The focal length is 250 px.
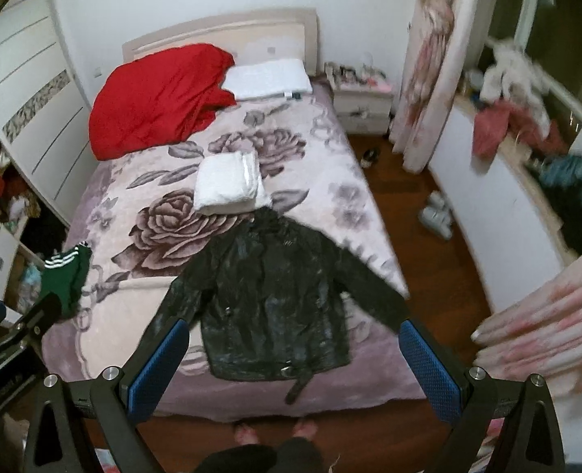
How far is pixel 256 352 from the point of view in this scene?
0.564 m

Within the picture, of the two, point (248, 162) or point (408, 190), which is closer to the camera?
point (248, 162)

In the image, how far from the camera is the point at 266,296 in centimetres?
63.7

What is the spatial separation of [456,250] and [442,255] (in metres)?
0.113

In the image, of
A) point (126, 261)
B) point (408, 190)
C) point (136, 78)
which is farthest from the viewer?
point (408, 190)

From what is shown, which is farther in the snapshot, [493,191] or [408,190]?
[408,190]

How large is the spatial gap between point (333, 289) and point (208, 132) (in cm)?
95.7

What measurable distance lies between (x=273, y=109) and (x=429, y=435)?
1765 mm

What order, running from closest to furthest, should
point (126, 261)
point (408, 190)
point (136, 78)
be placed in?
point (126, 261), point (136, 78), point (408, 190)

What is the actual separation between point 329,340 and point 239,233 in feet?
1.321

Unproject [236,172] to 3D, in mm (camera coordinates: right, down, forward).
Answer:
(-184, -216, 808)

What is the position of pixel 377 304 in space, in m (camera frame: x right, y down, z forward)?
(0.229, 0.179, 0.616)

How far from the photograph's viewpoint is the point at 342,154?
99.8 centimetres

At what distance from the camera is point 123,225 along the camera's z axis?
32.46 inches

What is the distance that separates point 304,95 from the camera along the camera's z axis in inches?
50.75

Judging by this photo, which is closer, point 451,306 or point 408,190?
point 451,306

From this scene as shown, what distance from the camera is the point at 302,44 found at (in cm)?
132.5

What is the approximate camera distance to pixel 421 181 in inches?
58.77

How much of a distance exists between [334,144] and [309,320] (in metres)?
0.767

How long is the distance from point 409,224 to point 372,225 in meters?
0.660

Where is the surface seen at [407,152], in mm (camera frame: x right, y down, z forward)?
(798, -587, 1520)

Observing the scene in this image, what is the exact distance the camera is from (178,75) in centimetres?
104.8

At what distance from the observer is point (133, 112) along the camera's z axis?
103.5 centimetres
